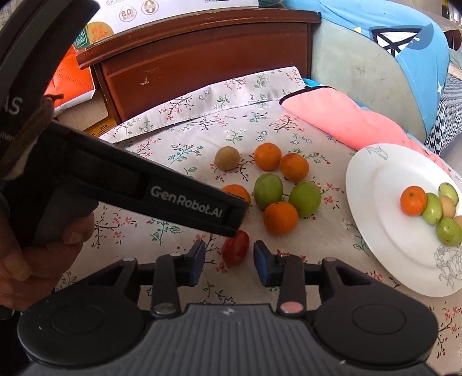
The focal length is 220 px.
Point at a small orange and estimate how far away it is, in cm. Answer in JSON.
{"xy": [267, 156], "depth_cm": 22.6}
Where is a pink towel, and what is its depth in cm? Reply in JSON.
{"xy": [326, 108], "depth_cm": 28.1}
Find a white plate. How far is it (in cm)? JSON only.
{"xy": [404, 244], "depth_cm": 14.8}
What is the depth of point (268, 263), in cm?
9.7
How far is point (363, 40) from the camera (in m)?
0.271
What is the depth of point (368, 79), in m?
0.317
